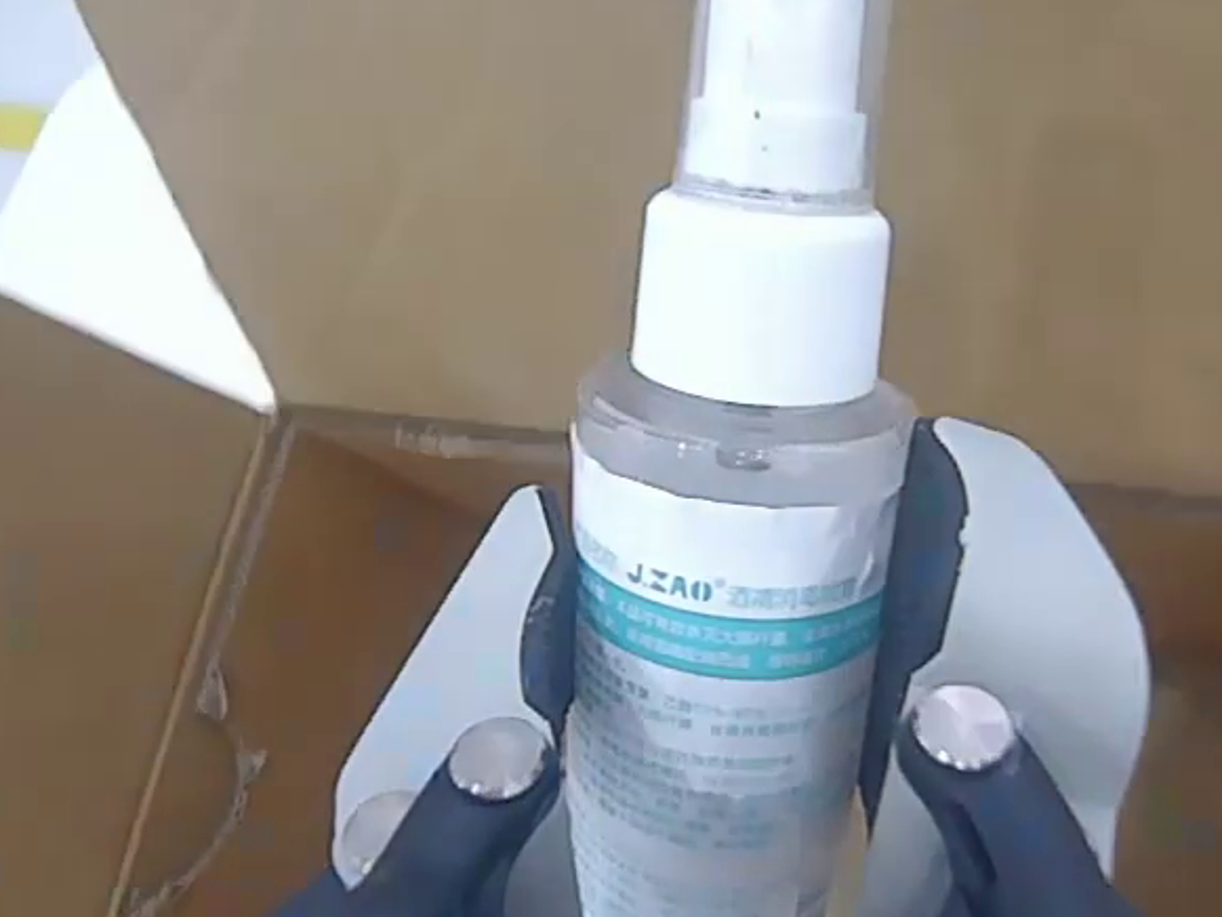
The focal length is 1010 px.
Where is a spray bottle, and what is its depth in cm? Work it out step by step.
Location: (745, 438)
Edge pixels: (572, 459), (892, 510)
Size in pixels = sqrt((892 - 572)^2 + (510 - 459)^2) = 324 px
Real size: about 3.5 cm
Depth = focal length * real size / size in pixels = 1010 * 3.5 / 324 = 10.9 cm
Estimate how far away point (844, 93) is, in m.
0.097
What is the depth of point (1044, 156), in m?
0.171
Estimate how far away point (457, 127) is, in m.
0.211
